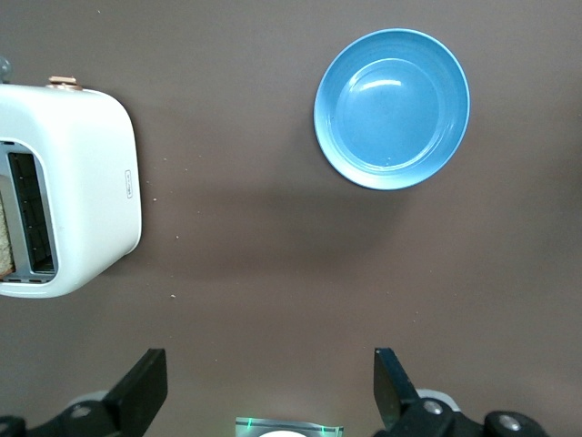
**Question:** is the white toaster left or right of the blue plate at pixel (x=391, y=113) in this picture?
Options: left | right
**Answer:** left

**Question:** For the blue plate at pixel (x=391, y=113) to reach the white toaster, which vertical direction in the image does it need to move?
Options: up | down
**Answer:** down

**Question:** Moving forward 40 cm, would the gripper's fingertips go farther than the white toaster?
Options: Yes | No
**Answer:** Yes

